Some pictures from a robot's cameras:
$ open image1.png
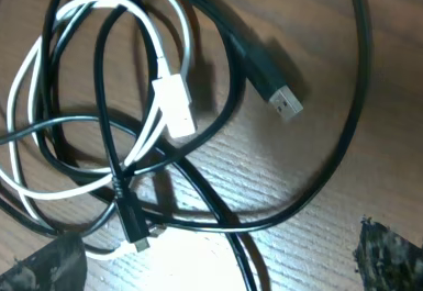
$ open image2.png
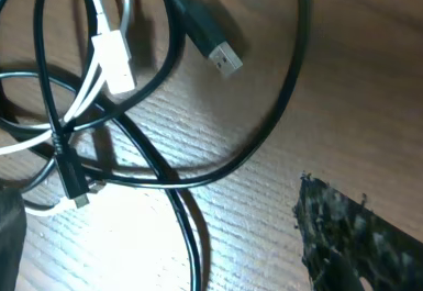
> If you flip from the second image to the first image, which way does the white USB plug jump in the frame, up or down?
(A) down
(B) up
(A)
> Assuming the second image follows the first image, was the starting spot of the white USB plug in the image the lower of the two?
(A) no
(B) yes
(B)
